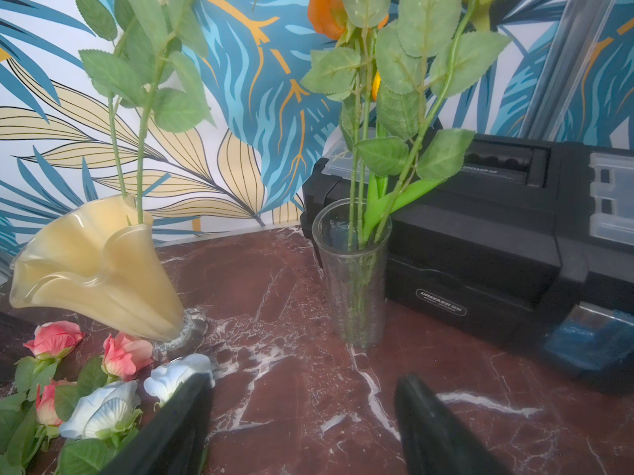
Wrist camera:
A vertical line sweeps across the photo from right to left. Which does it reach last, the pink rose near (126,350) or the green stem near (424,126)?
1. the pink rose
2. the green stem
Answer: 1. the pink rose
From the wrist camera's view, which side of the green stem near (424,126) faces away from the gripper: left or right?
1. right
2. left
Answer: 1. right
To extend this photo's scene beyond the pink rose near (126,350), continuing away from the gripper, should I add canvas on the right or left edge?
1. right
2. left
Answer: 2. left
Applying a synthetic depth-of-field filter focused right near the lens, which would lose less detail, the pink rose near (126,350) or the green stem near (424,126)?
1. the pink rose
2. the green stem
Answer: 2. the green stem
